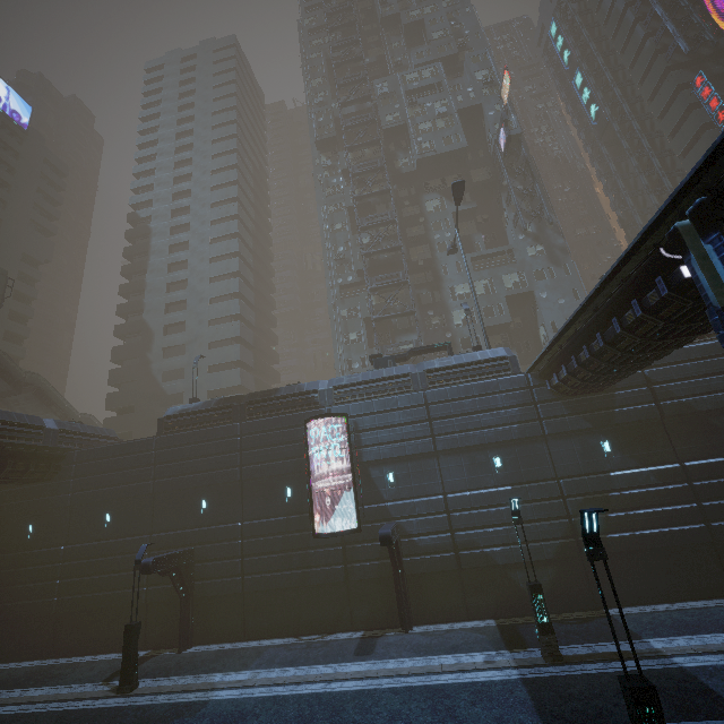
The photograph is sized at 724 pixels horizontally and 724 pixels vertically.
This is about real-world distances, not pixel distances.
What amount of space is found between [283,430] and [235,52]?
6878 centimetres

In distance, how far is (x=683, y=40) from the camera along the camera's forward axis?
38125mm

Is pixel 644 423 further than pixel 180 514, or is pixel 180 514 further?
pixel 180 514

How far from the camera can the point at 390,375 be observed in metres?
23.1

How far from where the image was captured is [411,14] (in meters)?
52.9

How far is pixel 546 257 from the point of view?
38562mm

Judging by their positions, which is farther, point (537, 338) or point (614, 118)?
point (614, 118)

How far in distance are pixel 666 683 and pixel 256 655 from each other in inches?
643

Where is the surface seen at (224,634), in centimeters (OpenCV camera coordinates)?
(-753, 1491, 1984)

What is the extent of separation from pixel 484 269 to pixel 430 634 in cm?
3450

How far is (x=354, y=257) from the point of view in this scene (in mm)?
41125

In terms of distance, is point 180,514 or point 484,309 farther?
point 484,309

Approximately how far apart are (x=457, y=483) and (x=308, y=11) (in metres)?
77.2

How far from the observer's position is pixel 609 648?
1355cm

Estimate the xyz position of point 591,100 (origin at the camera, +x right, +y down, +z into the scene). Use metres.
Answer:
(32.12, -36.71, 50.75)

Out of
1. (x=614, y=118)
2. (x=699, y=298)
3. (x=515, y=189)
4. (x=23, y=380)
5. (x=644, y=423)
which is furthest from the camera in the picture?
(x=614, y=118)

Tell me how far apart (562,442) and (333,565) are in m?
14.3

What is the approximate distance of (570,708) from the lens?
10492 mm

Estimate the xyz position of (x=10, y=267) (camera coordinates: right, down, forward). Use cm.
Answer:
(-4709, -1266, 4853)

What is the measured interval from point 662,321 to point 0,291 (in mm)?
47470

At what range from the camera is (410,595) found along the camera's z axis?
18.9 meters

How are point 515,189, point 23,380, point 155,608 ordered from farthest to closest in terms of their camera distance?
point 515,189 > point 23,380 > point 155,608

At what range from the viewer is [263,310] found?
167 feet
